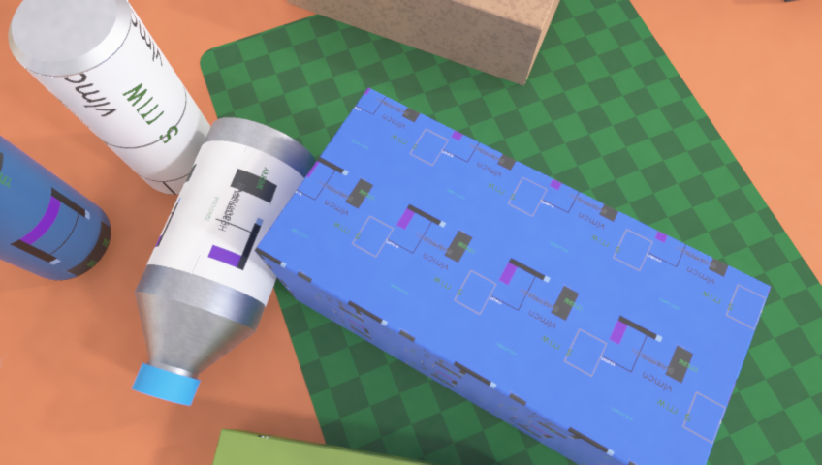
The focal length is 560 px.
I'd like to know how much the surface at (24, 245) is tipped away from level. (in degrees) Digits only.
90
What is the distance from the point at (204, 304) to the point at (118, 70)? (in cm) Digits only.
11.4
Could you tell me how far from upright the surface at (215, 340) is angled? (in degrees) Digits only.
27
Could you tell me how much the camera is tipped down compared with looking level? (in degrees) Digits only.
70
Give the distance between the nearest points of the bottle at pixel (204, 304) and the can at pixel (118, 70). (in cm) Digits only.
0.4
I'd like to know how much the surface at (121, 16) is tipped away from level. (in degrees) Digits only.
44
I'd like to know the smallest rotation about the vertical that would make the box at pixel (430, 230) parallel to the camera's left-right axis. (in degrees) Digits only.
30
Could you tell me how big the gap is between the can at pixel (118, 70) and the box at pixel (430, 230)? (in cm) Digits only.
9.1
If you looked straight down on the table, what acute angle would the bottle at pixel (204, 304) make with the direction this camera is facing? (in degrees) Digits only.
17
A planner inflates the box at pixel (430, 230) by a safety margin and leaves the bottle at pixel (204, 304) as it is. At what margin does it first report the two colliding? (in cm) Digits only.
0.8
